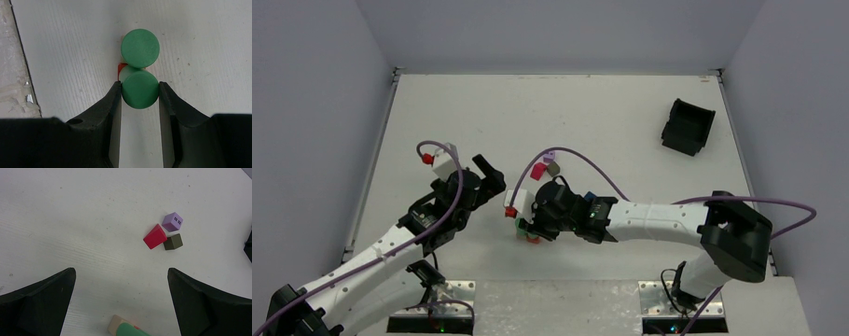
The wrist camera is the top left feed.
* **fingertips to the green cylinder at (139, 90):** 0.012 meters.
